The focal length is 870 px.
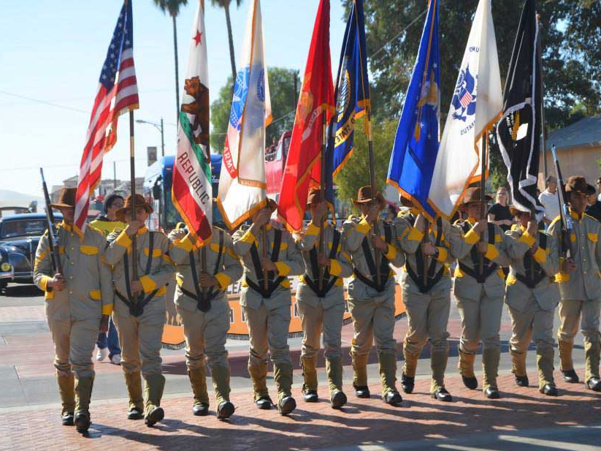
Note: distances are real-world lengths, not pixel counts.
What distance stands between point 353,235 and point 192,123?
181 centimetres

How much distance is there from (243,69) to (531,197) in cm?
301

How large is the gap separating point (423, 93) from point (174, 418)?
3.91 meters

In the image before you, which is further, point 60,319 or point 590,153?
point 590,153

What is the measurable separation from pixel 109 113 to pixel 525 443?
14.7ft

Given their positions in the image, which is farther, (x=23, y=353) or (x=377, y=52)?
(x=377, y=52)

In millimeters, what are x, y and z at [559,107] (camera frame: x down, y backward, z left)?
(-6481, -47938, -14290)

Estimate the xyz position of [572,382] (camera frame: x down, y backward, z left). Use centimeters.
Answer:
(156, -867, -271)

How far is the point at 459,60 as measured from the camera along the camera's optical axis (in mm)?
40895

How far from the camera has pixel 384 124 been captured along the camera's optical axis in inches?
1853

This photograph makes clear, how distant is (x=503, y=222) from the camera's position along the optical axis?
1134 centimetres

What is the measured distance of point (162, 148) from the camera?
6538cm

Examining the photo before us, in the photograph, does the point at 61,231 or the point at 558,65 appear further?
the point at 558,65

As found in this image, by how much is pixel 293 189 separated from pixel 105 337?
3817 millimetres

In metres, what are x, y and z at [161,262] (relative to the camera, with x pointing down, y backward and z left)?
(0.32, -7.56, 1.22)

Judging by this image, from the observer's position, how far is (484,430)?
702cm

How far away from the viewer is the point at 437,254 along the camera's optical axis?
802cm

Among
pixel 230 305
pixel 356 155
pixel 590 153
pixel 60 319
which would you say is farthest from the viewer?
pixel 356 155

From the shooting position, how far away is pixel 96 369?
1014 cm

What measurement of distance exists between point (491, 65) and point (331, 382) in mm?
3427

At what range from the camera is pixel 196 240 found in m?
7.61

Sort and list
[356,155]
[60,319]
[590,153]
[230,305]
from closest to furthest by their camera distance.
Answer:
[60,319] → [230,305] → [590,153] → [356,155]

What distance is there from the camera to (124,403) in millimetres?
8309
